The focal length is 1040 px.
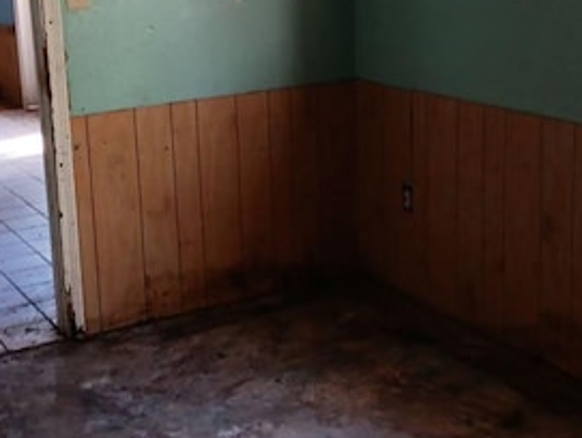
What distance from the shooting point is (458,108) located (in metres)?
3.54

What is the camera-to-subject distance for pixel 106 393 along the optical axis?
3295 mm

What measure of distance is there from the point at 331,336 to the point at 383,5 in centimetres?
122

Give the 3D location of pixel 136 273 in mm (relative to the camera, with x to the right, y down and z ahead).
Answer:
(-560, 196, 3783)

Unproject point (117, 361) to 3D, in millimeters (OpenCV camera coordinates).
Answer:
(-583, 475, 3521)

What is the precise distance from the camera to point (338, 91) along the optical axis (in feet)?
13.2

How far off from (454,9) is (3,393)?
1927 mm

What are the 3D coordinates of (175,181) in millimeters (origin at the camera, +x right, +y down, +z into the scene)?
(-421, -138, 3773)

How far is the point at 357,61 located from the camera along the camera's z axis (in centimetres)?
401

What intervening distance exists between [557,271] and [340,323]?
2.79 feet

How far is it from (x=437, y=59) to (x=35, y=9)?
1.38 metres

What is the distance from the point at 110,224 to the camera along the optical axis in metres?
3.69

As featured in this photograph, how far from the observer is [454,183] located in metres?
3.63

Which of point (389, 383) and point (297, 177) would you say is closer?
point (389, 383)

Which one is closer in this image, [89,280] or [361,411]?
[361,411]

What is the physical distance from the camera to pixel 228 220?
12.9 feet

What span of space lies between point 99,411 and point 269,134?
1.26m

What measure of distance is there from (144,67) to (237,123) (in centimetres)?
42

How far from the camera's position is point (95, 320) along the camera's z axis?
3.74m

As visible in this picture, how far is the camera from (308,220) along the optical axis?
161 inches
